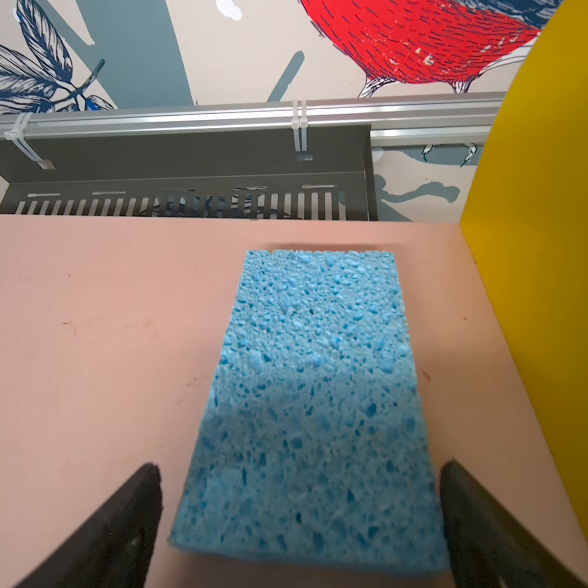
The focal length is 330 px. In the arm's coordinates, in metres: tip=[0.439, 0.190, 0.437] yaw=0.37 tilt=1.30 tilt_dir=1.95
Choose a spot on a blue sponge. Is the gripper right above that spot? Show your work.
Blue sponge: at (310, 480)
Spot straight below the gripper: (302, 483)
Error right in the picture ~ 0.002 m
Error up in the picture ~ 0.000 m
Picture right, in the arm's axes = (cos(yaw), sin(yaw)) = (cos(0.37), sin(0.37)) = (0.932, 0.362)
Picture up, in the arm's axes = (-sin(yaw), cos(yaw)) = (-0.362, 0.932)
Move = error right * picture right + error up * picture up = 0.002 * (0.932, 0.362) + 0.000 * (-0.362, 0.932) = (0.002, 0.001) m
New position = tip + move = (0.439, 0.190) + (0.002, 0.001) = (0.441, 0.191) m
Distance to move = sqrt(0.002**2 + 0.001**2) = 0.002 m
Lined up (within 0.02 m)? 0.002 < 0.02, so yes
